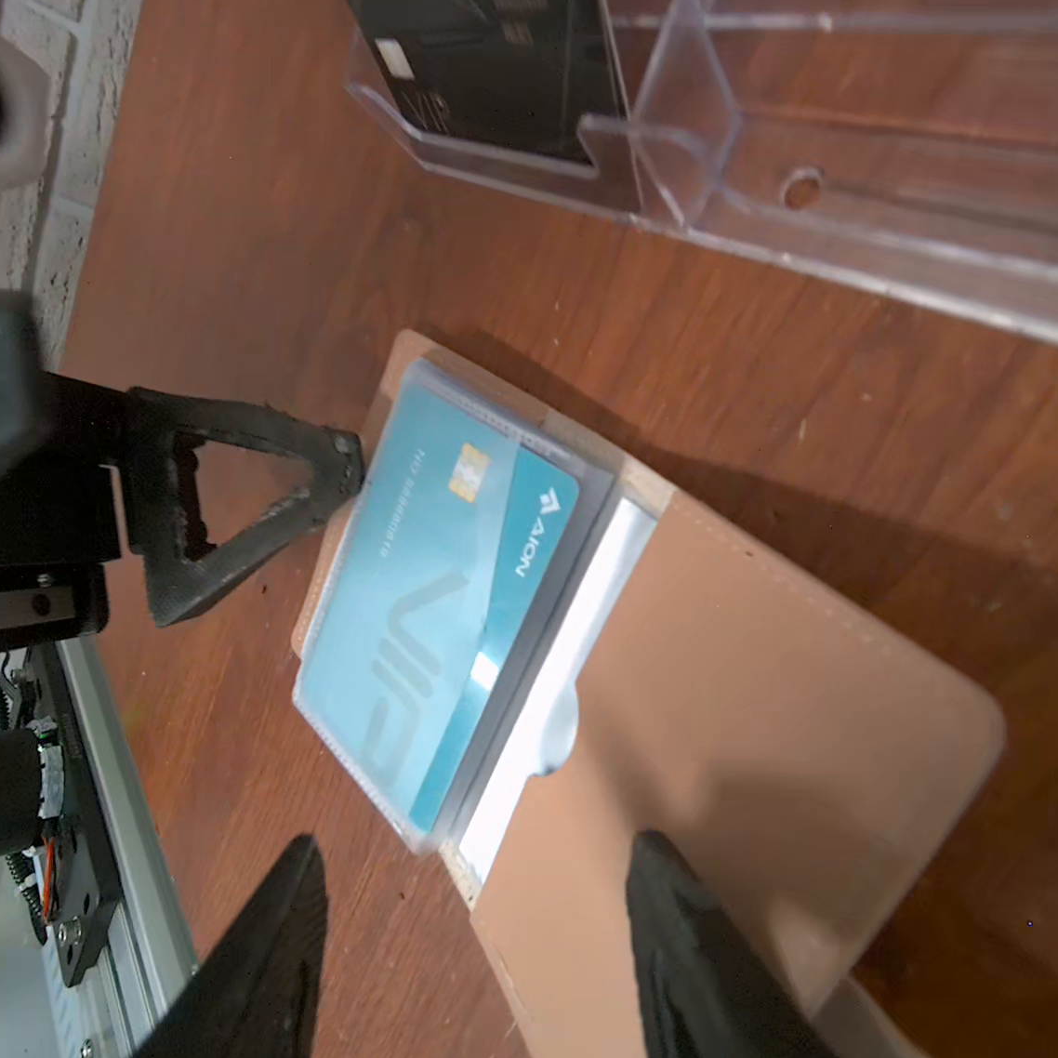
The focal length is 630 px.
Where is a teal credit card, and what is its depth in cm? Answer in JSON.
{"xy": [466, 504], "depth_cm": 14.2}
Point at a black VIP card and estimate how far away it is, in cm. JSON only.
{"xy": [490, 43], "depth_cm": 13.2}
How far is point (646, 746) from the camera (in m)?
0.110
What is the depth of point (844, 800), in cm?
8.6
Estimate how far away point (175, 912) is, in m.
0.281
